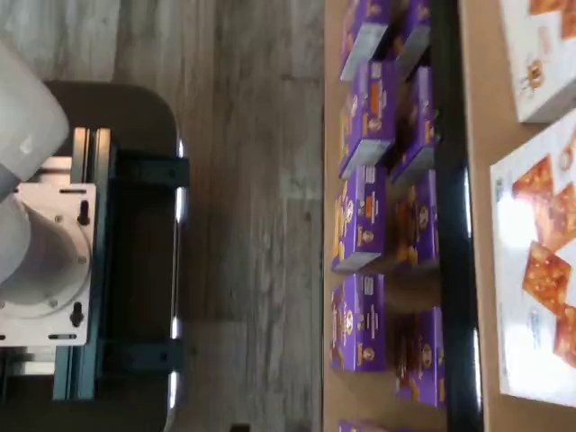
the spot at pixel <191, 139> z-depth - 111 centimetres
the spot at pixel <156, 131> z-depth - 75 centimetres
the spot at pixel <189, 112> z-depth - 112 centimetres
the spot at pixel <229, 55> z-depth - 116 centimetres
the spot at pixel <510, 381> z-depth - 31 centimetres
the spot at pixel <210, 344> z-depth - 102 centimetres
